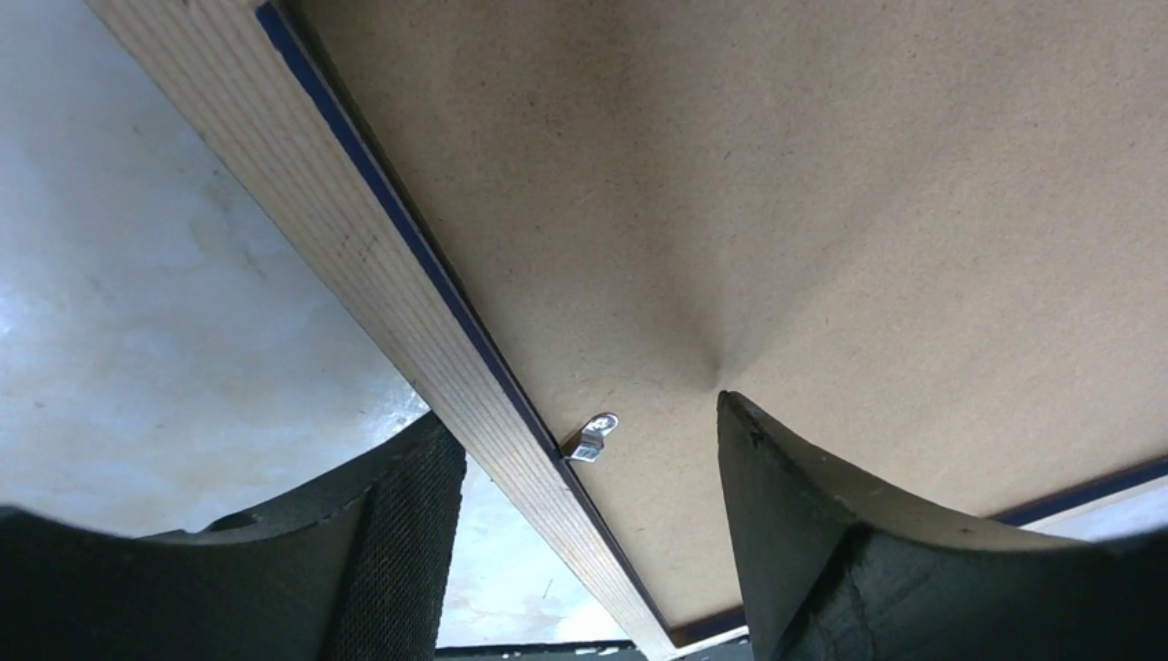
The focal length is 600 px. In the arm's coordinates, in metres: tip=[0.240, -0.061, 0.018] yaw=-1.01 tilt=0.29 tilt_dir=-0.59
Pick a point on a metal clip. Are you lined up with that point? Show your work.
Metal clip: pixel (586, 444)
Where the gripper would land: (591, 401)
Error right in the image ≈ -0.003 m
Error up in the image ≈ -0.014 m
Image right, in the arm's axes = (cos(yaw), sin(yaw)) = (cos(-1.01), sin(-1.01)) = (0.532, -0.847)
Image up, in the arm's axes = (-sin(yaw), cos(yaw)) = (0.847, 0.532)
Move = error right · image right + error up · image up = -0.003 · (0.532, -0.847) + (-0.014) · (0.847, 0.532) = (-0.013, -0.005) m
Goal = tip + move = (0.240, -0.061) + (-0.013, -0.005) = (0.227, -0.066) m
Length of the move = √((-0.013)² + (-0.005)²) = 0.014 m
Lined up (within 0.02 m)? 0.014 < 0.02, so yes
